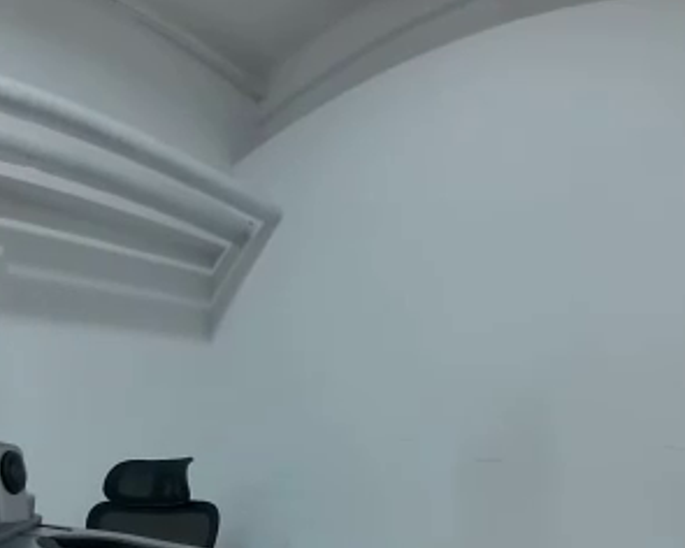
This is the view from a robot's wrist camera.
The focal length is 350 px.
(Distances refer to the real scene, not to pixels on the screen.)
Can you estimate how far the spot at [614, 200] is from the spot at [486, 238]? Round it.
36 centimeters
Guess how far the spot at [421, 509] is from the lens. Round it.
80 centimeters
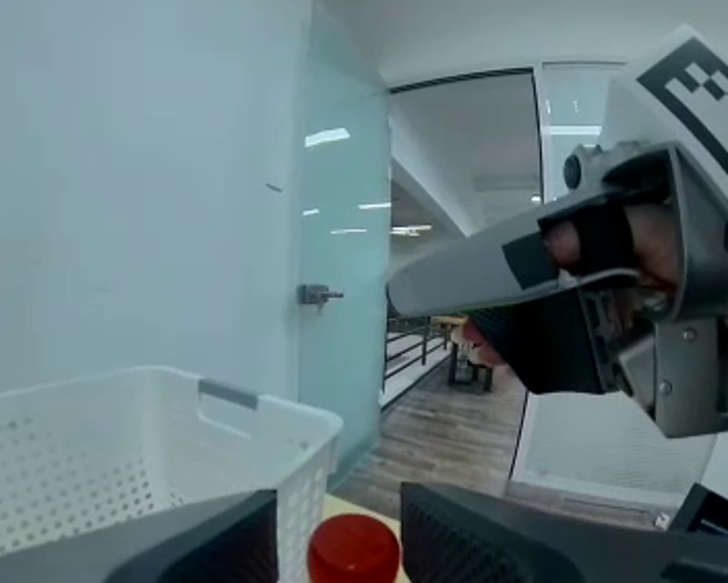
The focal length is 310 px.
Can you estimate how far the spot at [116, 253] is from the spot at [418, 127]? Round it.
256 centimeters
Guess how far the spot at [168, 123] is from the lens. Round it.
74 centimeters
